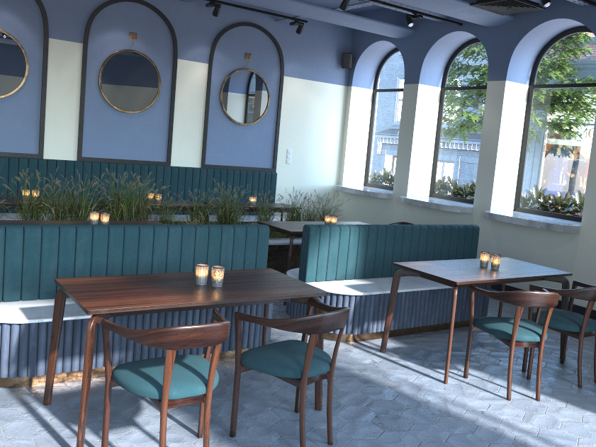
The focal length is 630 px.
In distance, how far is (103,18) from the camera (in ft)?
27.3

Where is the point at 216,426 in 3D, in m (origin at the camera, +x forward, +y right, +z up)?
(3.65, -0.47, -1.16)

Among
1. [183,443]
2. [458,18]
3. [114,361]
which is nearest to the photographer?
[183,443]

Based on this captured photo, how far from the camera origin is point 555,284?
733 centimetres

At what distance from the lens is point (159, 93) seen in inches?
348

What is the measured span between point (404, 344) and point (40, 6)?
6070mm

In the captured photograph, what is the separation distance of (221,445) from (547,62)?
6.66 m

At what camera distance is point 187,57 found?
9.02 m

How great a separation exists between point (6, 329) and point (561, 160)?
6.59m

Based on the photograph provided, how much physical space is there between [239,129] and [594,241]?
5.28 meters

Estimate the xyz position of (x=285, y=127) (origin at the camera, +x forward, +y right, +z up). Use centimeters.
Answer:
(1010, -19, 154)

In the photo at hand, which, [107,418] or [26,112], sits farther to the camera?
[26,112]

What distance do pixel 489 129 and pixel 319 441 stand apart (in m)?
5.71

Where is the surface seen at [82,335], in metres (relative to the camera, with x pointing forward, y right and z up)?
(4.07, -1.37, -0.71)

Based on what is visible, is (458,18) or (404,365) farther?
(458,18)

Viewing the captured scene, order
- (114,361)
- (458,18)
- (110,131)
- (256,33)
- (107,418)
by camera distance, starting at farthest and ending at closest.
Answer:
(256,33), (110,131), (458,18), (114,361), (107,418)

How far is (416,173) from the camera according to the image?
31.1 ft

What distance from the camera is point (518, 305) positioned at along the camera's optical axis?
4291mm

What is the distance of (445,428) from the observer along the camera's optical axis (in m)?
3.86

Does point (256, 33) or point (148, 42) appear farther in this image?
point (256, 33)

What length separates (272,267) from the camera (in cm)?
740

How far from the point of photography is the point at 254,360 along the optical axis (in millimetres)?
3448

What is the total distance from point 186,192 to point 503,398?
19.6 feet
